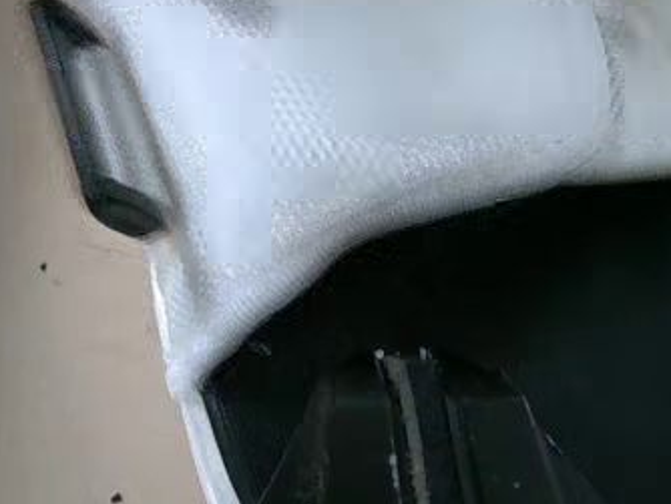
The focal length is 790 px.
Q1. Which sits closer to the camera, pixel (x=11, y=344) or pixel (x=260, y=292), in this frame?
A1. pixel (x=260, y=292)

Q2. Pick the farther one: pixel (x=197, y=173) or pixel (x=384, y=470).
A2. pixel (x=197, y=173)

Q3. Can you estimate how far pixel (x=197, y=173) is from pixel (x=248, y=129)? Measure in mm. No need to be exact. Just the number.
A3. 8

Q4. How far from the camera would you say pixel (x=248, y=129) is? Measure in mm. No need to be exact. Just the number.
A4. 93

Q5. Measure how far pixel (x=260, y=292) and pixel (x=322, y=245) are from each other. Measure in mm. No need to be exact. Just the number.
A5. 9

